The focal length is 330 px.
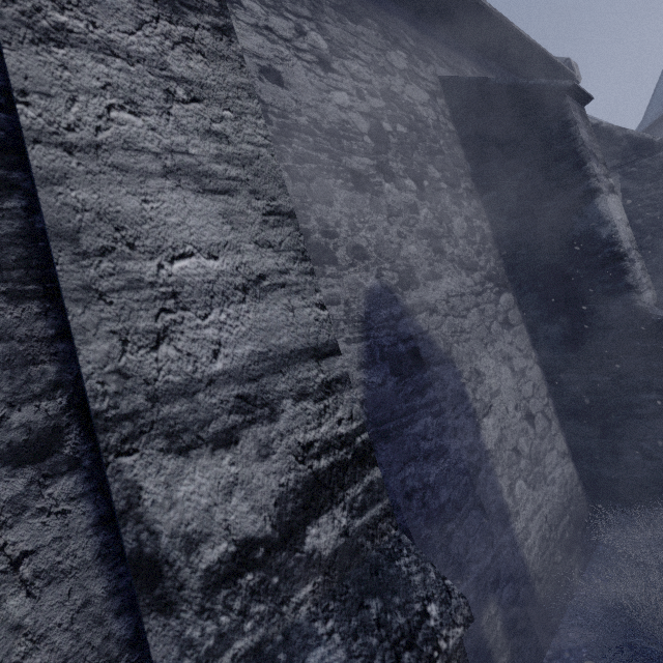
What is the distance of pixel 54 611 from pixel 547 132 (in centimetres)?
514

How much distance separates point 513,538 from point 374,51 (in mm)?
4968

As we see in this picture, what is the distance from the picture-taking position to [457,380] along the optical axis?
9.80ft

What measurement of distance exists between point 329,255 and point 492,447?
7.51 feet

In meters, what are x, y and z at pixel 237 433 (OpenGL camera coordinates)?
(-0.21, -0.23, -0.76)

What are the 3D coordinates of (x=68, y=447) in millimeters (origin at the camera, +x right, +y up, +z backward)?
(-1092, -480, -1379)

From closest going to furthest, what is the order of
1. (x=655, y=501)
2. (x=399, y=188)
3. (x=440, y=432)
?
(x=440, y=432), (x=399, y=188), (x=655, y=501)

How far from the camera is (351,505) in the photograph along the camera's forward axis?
2.85 feet

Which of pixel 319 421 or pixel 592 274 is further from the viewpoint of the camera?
pixel 592 274

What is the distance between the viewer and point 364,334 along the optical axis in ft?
8.13

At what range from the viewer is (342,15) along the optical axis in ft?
11.0

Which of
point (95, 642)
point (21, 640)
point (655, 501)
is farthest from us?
point (655, 501)

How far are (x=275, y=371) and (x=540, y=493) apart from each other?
366cm

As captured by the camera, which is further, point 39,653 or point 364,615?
point 39,653

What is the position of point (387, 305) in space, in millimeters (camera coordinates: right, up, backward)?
(460, 215, -2701)

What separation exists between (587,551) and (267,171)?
15.9 feet

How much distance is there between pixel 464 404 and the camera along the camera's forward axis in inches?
117

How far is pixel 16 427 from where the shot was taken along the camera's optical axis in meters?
1.30

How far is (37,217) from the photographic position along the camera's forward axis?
151 cm

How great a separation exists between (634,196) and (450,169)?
5.36m

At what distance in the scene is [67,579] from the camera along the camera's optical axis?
129cm

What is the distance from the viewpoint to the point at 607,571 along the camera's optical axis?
126 inches

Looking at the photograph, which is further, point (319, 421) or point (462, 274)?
point (462, 274)
